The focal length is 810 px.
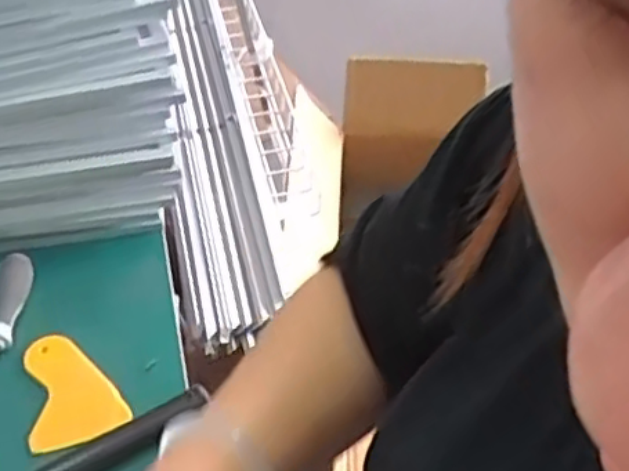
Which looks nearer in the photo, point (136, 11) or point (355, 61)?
point (136, 11)

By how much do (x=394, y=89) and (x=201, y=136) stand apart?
463mm

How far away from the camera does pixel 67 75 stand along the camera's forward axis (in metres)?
0.616

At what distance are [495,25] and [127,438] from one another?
119.5 centimetres

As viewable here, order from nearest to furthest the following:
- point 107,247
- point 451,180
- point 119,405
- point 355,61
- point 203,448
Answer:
point 451,180
point 203,448
point 119,405
point 107,247
point 355,61

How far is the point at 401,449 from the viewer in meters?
0.371

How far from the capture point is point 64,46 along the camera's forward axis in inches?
23.70

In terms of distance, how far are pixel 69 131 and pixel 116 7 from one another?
10.8 cm

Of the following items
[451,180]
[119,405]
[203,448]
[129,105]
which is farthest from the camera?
[129,105]

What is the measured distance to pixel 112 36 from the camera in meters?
0.614

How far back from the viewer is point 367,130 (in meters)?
1.392

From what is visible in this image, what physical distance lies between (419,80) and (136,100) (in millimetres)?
870

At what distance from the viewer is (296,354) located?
47.4 centimetres

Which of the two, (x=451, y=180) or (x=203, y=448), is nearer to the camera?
(x=451, y=180)

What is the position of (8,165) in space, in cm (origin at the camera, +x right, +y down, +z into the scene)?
(-24.8, -5.7, 64.5)

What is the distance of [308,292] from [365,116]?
0.901 meters

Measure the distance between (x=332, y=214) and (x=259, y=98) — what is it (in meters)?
0.235

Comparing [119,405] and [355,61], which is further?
[355,61]

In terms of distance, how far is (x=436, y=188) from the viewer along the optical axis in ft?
1.240

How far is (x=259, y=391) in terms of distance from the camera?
1.489 feet

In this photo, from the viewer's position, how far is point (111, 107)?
0.636m

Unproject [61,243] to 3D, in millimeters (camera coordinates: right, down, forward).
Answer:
(-226, 7, 712)

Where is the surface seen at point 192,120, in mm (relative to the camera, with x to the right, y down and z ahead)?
(-155, -146, 1021)
